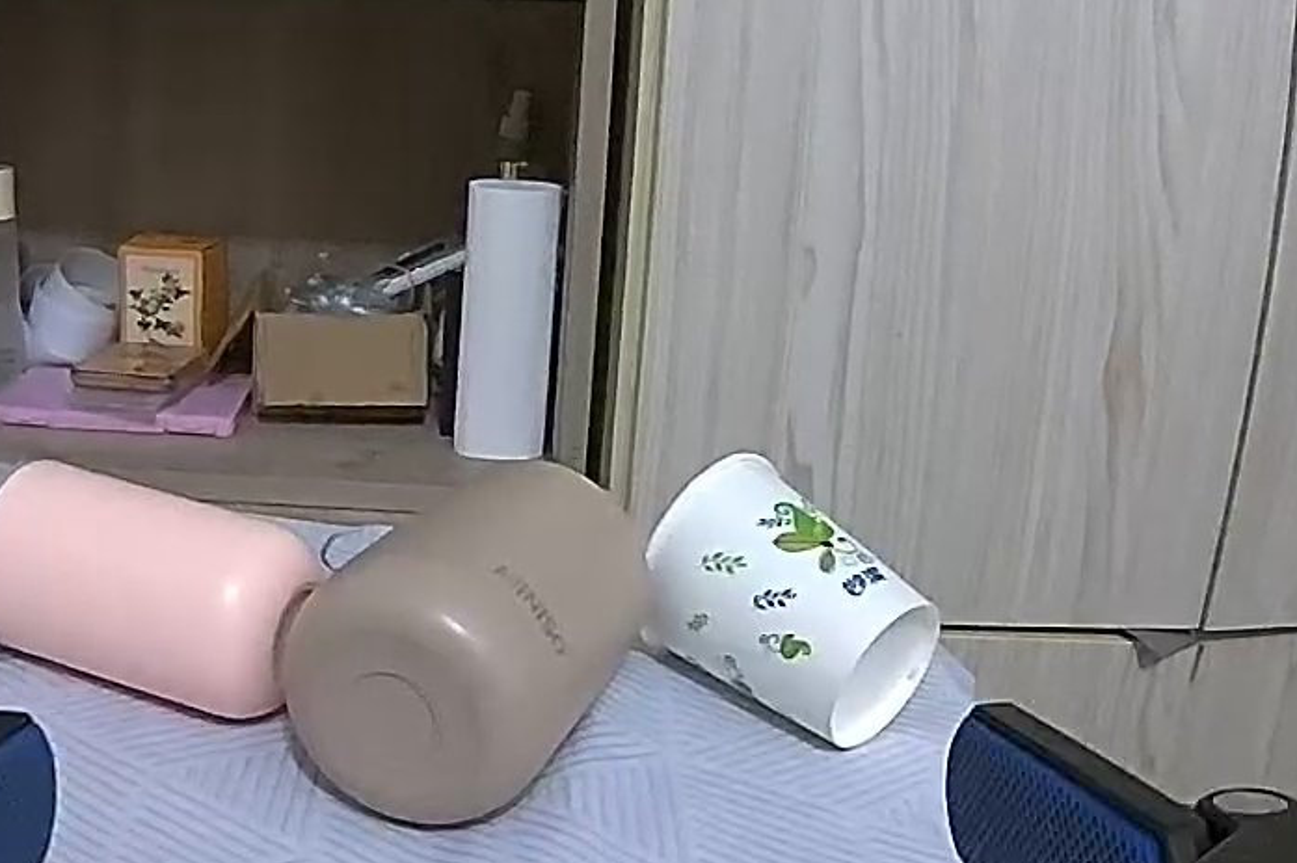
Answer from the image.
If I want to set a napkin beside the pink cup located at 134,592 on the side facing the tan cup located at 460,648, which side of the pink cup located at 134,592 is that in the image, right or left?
Right

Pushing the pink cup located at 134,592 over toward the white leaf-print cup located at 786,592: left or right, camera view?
Right

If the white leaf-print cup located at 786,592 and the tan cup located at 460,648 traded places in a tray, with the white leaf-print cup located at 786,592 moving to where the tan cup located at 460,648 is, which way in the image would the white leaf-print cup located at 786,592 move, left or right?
Left

